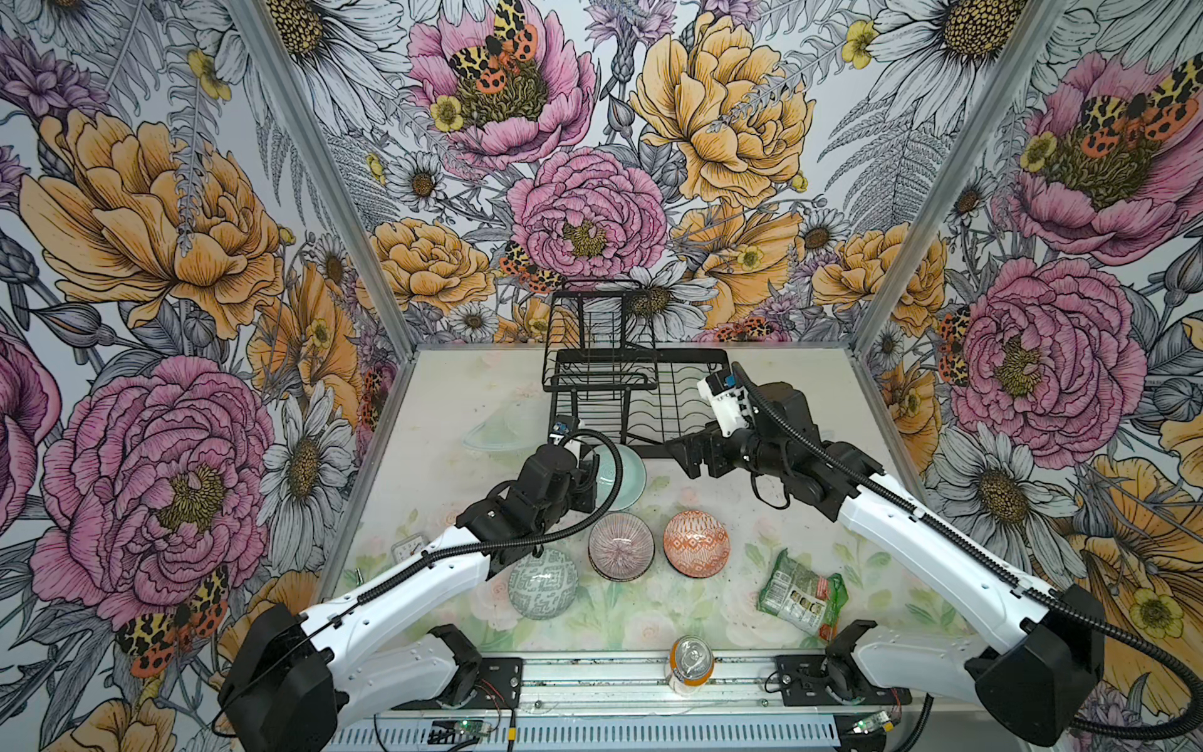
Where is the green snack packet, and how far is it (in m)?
(813, 602), 0.801 m
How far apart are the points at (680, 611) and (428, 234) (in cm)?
91.2
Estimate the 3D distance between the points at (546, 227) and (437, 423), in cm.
50.1
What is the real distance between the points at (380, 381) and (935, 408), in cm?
125.1
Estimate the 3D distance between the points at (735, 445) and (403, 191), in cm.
81.6
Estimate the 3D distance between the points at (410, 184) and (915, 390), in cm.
116.2
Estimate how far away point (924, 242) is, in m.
1.011
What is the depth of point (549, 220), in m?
1.008
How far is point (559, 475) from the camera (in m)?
0.602
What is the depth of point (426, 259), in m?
1.084
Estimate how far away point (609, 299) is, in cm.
116.8
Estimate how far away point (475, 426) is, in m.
1.084
